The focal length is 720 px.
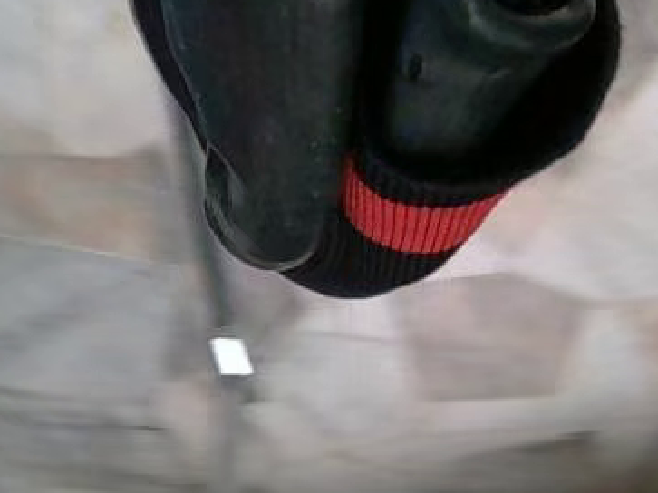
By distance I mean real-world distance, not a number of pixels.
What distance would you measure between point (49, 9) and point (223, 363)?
445 millimetres

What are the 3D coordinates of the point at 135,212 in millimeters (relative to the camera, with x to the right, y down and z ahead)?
(-242, -41, 906)

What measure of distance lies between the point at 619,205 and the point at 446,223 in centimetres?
92.6

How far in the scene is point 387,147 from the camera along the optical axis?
0.216 feet

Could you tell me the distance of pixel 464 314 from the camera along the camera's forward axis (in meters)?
1.02

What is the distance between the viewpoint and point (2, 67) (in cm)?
81.6

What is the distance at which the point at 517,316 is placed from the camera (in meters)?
1.02

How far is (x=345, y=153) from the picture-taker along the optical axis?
6.8cm

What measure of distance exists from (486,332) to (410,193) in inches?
39.60

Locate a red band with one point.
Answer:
(421, 220)

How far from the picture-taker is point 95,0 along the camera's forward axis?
775mm

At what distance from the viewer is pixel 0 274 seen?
3.133 feet

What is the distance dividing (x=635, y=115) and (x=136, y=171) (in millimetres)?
597

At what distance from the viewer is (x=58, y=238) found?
0.92 meters

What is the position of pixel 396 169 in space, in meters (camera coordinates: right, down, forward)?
(0.006, -0.007, 0.066)
